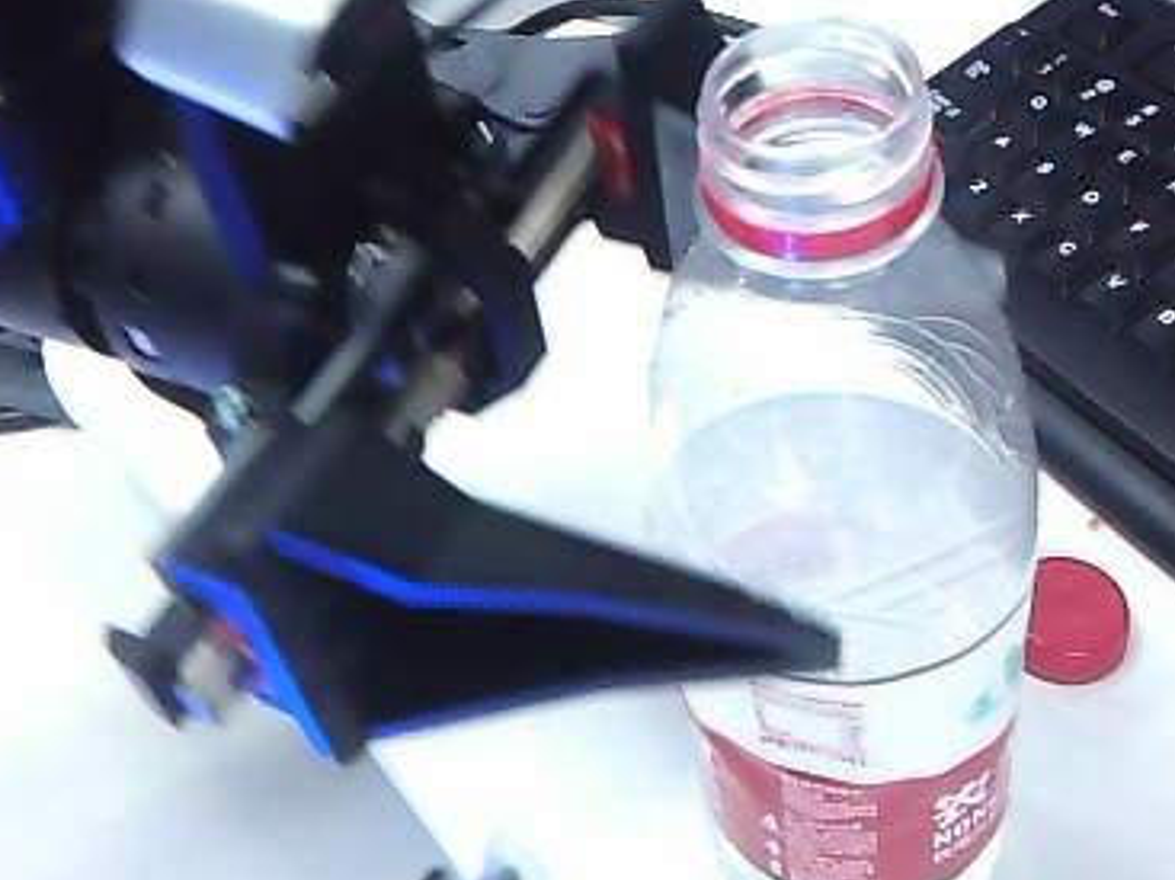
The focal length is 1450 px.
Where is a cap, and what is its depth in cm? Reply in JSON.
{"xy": [1077, 622], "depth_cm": 36.7}
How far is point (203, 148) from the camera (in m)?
0.216
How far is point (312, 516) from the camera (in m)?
0.200
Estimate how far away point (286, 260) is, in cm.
23.2
